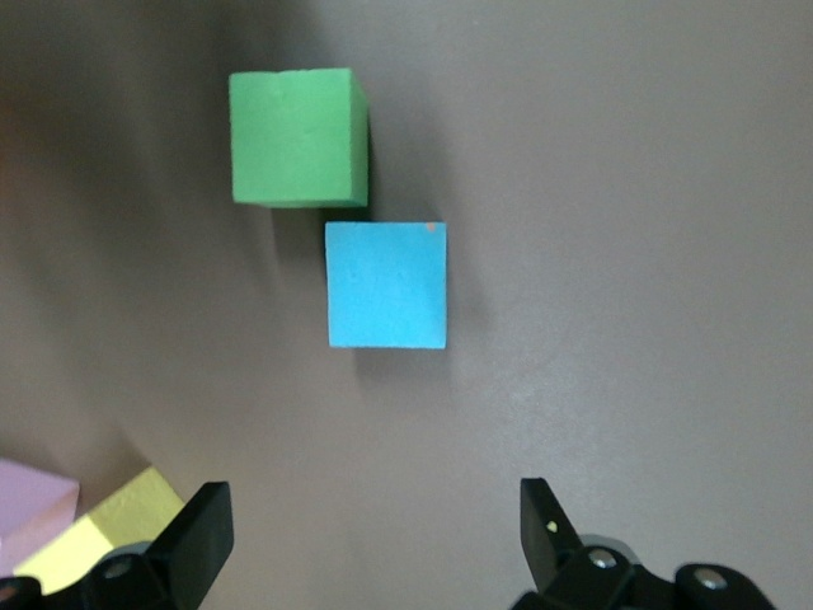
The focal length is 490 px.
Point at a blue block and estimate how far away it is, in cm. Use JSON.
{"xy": [388, 284], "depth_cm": 24.0}
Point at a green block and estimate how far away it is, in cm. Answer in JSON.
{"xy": [299, 135], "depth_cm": 23.5}
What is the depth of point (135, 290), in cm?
30.8
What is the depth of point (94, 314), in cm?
31.2
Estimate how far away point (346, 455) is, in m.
0.31
